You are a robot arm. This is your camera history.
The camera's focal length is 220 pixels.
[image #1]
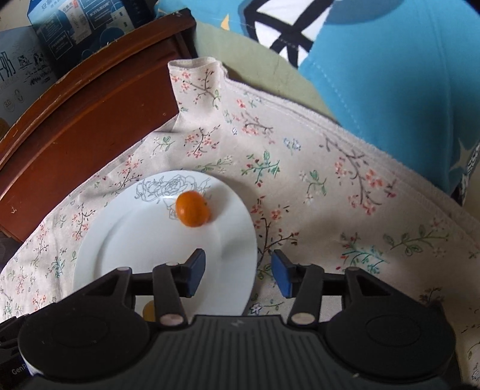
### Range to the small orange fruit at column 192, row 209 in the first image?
0.183 metres

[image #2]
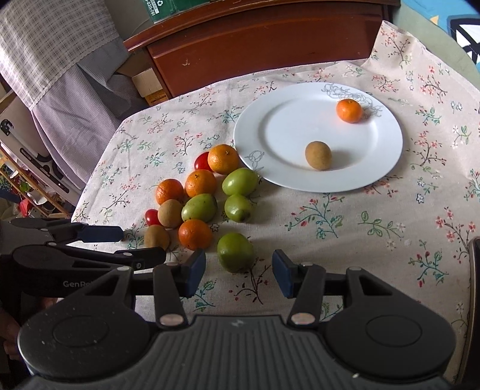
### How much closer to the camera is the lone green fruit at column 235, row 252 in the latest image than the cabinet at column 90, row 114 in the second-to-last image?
0.068 metres

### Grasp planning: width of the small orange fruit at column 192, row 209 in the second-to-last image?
0.030 metres

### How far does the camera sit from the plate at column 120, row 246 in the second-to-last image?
0.209 metres

